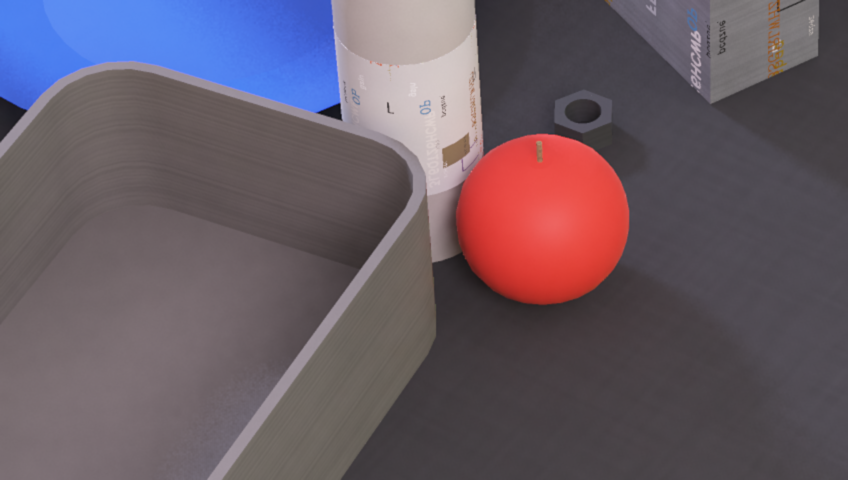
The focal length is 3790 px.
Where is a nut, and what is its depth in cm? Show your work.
Pixel: (587, 112)
Edges: (554, 120), (611, 120)
Size in pixels = 611 - 554 = 57 px
Real size: about 2.6 cm
Distance = focal length * real size / size in pixels = 3790 * 2.6 / 57 = 172.9 cm
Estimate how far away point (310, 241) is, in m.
1.655
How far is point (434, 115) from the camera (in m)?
1.599
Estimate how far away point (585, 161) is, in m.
1.604
